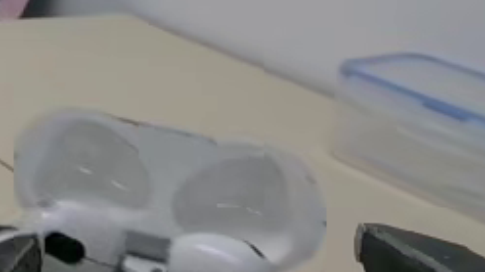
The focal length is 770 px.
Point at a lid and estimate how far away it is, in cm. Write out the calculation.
Pixel: (167, 181)
Edges: (17, 163), (325, 225)
Size in pixels = sqrt((325 - 17)**2 + (225 - 163)**2) = 314 px
Real size ~ 5.1 cm
Depth = focal length * real size / size in pixels = 770 * 5.1 / 314 = 12.5 cm
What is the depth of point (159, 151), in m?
0.122
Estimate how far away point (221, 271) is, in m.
0.113
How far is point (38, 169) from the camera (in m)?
0.127
